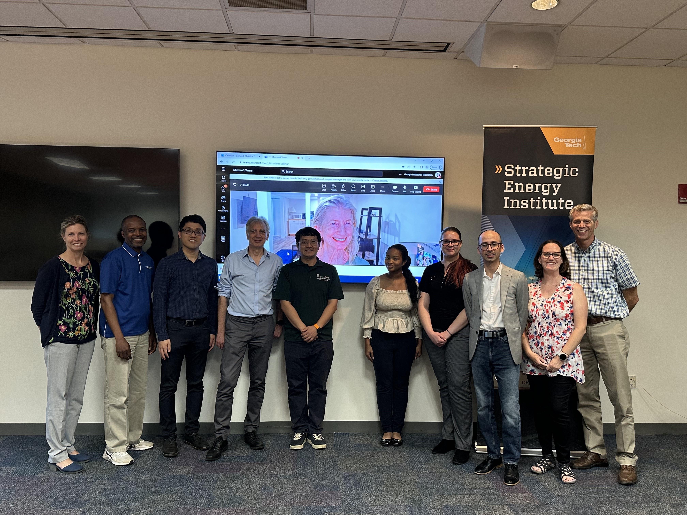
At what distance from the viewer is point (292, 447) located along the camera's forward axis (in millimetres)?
3617

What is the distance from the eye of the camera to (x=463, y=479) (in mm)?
3174

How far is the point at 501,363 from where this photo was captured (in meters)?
3.17

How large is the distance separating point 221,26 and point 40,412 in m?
3.31

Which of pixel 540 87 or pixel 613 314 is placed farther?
pixel 540 87

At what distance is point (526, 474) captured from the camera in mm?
3250

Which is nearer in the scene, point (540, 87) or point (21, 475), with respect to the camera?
point (21, 475)

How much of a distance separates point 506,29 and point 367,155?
135 centimetres

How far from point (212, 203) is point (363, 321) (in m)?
1.54

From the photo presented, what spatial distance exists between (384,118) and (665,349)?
3.09m

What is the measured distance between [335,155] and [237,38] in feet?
3.78

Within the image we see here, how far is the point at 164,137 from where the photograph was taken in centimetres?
398

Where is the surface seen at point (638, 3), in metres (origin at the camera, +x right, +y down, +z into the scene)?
(1.90, -1.64, 3.17)

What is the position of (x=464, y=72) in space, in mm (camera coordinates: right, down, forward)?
(1009, -1552, 4129)

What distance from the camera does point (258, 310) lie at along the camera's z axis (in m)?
3.63

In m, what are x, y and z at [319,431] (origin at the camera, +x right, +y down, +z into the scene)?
(-0.18, 1.32, 3.75)

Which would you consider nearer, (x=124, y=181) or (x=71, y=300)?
(x=71, y=300)

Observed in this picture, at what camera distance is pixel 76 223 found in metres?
3.20

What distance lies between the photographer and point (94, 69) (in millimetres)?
3938

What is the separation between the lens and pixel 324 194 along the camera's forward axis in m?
3.99

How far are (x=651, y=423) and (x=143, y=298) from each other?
419 centimetres
